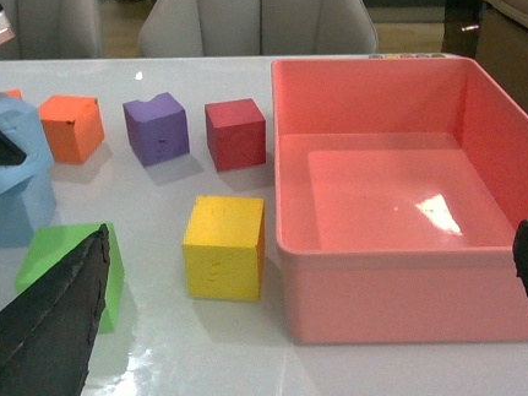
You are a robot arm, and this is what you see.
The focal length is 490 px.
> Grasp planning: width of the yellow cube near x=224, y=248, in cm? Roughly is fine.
6
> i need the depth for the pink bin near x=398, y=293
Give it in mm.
333
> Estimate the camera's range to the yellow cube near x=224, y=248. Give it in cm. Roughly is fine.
38
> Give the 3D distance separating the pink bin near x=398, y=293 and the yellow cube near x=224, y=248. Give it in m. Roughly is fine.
0.13
